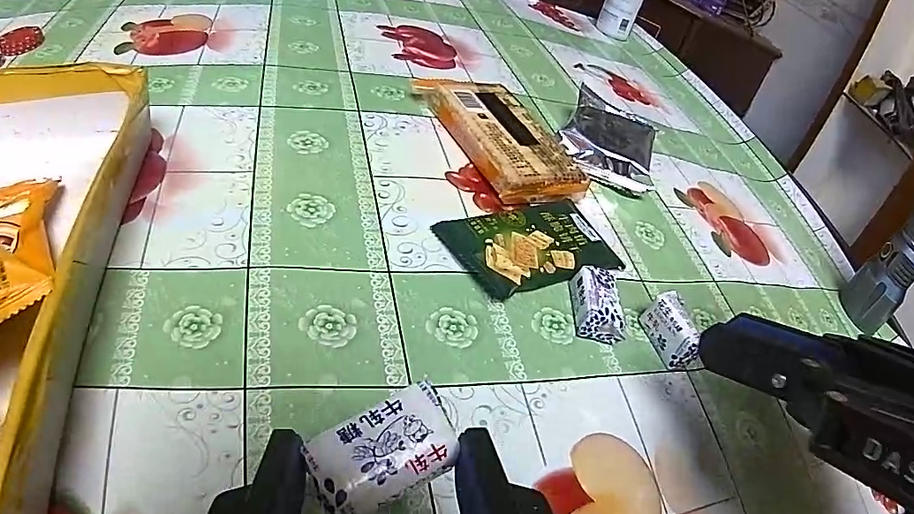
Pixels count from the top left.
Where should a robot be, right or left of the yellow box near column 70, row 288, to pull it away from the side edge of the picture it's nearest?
Right.

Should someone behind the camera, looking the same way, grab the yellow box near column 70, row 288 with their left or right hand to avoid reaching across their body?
Left.

